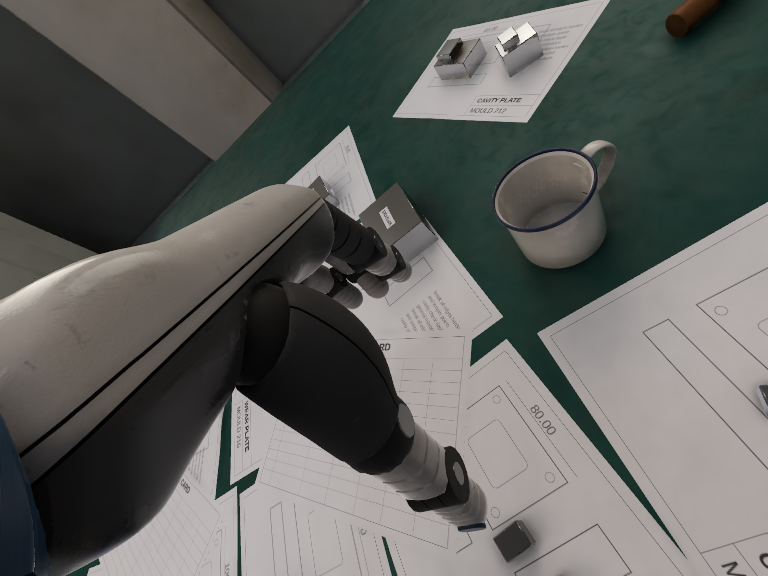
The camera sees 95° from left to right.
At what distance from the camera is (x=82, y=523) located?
63mm

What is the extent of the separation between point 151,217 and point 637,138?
2666 mm

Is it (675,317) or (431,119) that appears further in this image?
(431,119)

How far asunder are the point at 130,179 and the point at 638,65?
2.515 metres

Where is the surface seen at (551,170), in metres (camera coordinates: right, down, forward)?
(0.163, -0.114, 0.344)

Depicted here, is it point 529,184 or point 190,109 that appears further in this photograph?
point 190,109

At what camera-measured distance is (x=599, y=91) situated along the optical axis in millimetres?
420

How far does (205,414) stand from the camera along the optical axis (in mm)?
84

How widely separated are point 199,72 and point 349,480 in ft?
5.603

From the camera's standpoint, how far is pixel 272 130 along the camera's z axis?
1.073 meters

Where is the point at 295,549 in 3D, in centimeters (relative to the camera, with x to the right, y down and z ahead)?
(-9.9, 29.3, 39.6)

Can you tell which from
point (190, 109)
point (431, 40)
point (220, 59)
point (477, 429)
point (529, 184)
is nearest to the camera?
point (477, 429)

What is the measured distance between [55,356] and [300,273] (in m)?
0.080

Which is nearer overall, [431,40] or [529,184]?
[529,184]

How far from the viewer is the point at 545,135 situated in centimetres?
44.0

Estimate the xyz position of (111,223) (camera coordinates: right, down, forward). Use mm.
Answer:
(-1763, -417, 2290)

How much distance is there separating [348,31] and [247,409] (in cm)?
107.9

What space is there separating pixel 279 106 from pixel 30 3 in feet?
3.180

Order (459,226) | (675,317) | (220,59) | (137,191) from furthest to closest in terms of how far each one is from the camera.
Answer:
1. (137,191)
2. (220,59)
3. (459,226)
4. (675,317)

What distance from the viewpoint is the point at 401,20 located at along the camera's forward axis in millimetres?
855

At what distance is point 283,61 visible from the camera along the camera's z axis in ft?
6.051

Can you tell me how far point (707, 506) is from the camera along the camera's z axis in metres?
0.229

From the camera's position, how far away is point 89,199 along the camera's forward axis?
2.145 metres
